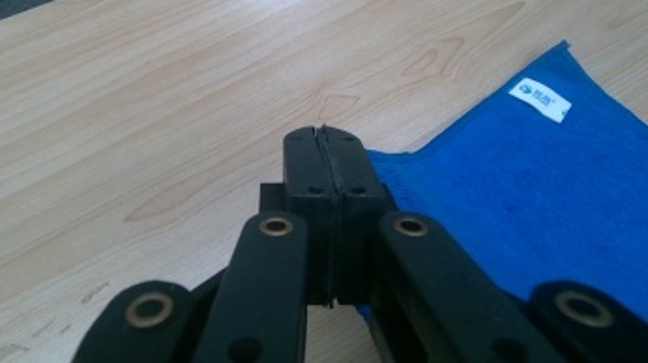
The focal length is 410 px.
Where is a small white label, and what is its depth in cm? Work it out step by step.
Pixel: (530, 90)
Edges: (518, 84), (566, 113)
Span in the image = sqrt((566 - 518)^2 + (113 - 84)^2) = 56 px
Physical span ≈ 3.4 cm
Distance = focal length * physical span / span in the image = 410 * 3.4 / 56 = 24.9 cm
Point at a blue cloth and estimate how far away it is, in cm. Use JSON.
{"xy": [547, 191], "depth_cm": 23.1}
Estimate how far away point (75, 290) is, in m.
0.20
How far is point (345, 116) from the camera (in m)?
0.25
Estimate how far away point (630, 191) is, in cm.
23.2
